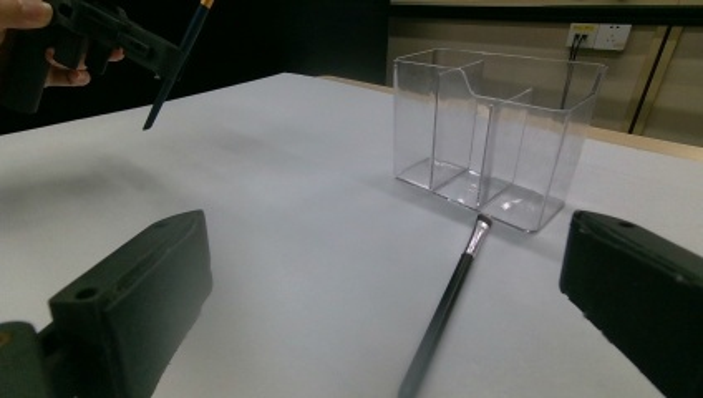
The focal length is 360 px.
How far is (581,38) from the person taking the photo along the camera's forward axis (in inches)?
48.07

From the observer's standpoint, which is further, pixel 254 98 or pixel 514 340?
pixel 254 98

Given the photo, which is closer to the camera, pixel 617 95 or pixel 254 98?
pixel 254 98

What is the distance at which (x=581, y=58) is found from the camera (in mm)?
1264

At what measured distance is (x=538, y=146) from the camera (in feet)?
0.696

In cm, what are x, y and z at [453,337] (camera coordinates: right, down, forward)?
(5.0, 6.7, 17.4)

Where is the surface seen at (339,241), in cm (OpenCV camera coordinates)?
(-0.8, 2.9, 24.4)

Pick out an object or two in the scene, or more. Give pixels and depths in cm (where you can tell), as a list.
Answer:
- clear organiser (498, 125)
- brush (448, 297): 19.1 cm

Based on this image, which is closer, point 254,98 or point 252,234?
point 252,234

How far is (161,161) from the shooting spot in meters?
0.372

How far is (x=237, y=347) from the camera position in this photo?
175 mm

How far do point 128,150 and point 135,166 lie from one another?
0.054m

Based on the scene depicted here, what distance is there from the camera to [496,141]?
9.05 inches

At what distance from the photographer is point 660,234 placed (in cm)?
23.3

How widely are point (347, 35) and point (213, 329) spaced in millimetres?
1245

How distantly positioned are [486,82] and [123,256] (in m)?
0.279

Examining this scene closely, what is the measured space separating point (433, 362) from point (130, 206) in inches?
10.47

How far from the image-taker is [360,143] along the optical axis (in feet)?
1.280
